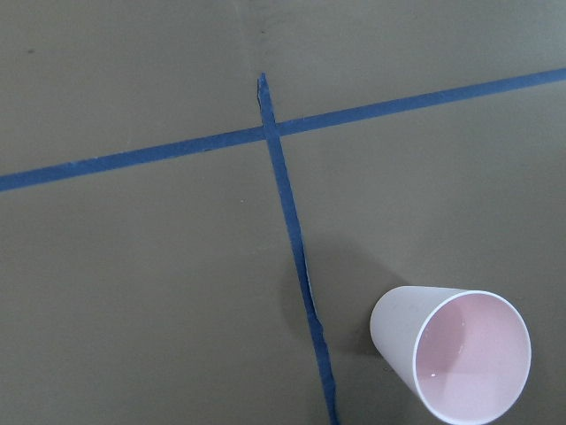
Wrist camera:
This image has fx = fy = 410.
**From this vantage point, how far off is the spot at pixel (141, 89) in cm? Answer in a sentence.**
The spot at pixel (141, 89) appears at a camera distance of 27.9 cm.

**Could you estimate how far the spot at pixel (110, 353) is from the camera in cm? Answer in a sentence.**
The picture puts the spot at pixel (110, 353) at a depth of 27.4 cm.

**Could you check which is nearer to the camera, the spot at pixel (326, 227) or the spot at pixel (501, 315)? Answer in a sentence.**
Depth-wise, of the spot at pixel (326, 227) and the spot at pixel (501, 315), the nearer is the spot at pixel (501, 315).

